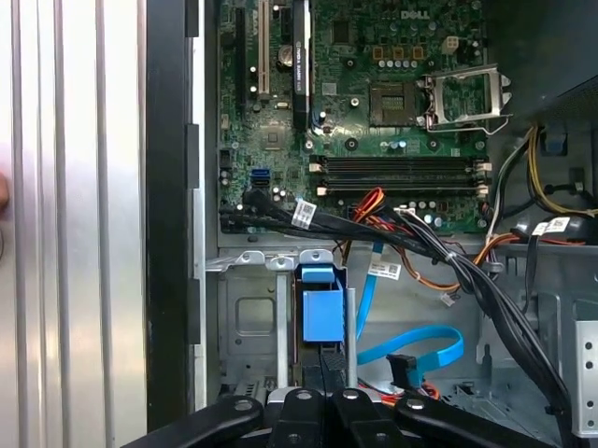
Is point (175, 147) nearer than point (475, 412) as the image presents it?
Yes

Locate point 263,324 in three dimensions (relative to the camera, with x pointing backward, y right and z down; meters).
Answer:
(-0.345, -0.031, 0.090)

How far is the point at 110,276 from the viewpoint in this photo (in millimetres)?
348

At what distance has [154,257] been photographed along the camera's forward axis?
0.175 metres

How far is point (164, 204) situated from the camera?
176 millimetres

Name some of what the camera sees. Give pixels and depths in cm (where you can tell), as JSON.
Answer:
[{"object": "motherboard", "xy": [374, 93], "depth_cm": 33.7}, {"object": "blue flat cable", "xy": [424, 332]}, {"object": "disk", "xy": [322, 313], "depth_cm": 19.3}]

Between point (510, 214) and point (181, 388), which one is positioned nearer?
point (181, 388)

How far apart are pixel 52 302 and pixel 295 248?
0.235 meters

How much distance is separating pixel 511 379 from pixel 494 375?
0.081ft

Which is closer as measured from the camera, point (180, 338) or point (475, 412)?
point (180, 338)

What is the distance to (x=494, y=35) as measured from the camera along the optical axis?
0.334 metres

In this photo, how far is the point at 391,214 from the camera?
11.41 inches

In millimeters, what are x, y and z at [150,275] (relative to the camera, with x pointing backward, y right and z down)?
(-174, -69, 23)

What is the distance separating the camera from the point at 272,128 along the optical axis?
13.20 inches

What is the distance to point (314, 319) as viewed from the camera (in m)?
0.192

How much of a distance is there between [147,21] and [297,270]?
14.4 centimetres

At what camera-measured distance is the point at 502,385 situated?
322 mm

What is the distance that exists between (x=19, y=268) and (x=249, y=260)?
0.937 feet
